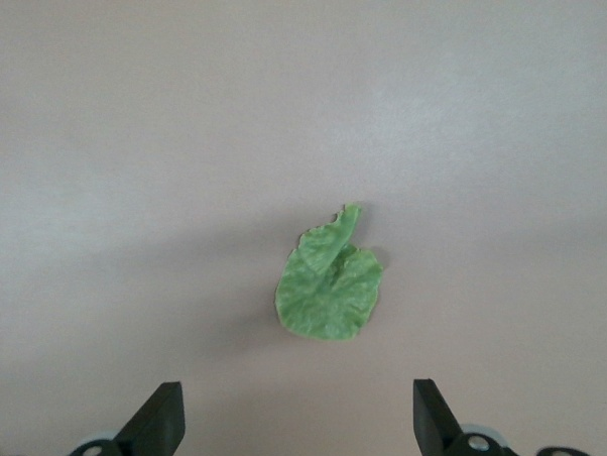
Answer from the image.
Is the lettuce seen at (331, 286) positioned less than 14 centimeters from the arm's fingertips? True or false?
False.

